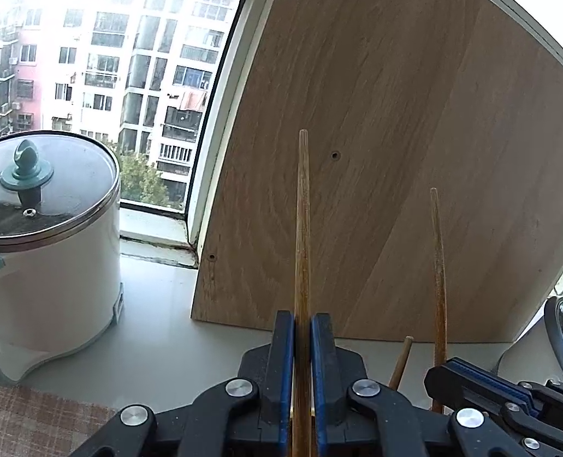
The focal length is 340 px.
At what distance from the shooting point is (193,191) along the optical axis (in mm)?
405

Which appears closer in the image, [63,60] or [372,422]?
[372,422]

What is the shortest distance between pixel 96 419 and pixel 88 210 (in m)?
0.17

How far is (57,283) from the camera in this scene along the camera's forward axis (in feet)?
0.67

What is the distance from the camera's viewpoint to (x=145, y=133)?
14.66 inches

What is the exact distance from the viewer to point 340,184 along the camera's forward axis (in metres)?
0.29

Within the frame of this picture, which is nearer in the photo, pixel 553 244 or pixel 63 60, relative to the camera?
pixel 63 60

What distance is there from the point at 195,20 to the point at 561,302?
0.58 m

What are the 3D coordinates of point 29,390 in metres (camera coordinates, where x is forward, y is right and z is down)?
(0.209, -0.225, 0.140)

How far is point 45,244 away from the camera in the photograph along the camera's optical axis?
0.18 metres

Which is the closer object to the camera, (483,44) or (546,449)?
(546,449)

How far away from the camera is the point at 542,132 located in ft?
0.95

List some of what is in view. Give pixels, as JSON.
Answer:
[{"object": "chopstick", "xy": [302, 231]}]

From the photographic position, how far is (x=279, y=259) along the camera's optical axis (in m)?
0.32

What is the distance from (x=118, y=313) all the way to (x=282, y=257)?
17.8 centimetres

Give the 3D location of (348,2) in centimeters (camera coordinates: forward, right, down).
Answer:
(21.8, 5.0, -17.9)

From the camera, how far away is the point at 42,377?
8.86 inches

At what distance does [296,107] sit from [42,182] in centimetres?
21.0
